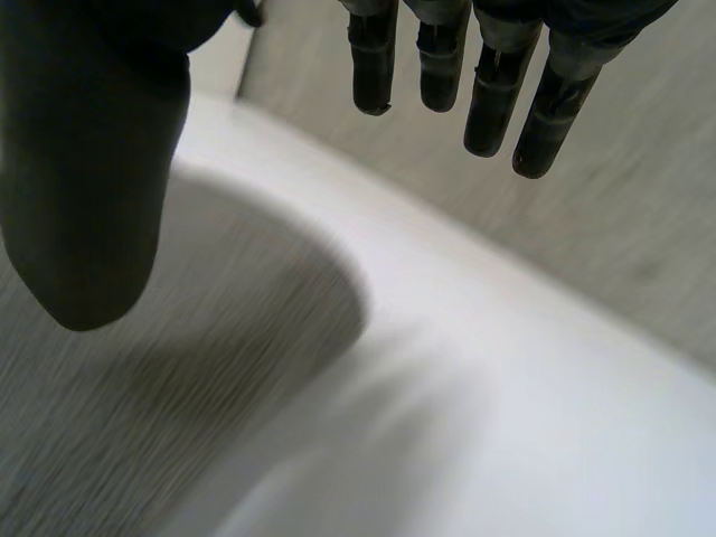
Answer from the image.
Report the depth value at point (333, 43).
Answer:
About 29.7 inches
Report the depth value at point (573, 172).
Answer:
About 22.4 inches
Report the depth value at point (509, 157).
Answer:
About 24.1 inches
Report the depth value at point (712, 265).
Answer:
About 19.6 inches
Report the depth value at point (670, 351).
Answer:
About 20.8 inches
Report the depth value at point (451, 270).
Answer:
About 20.7 inches
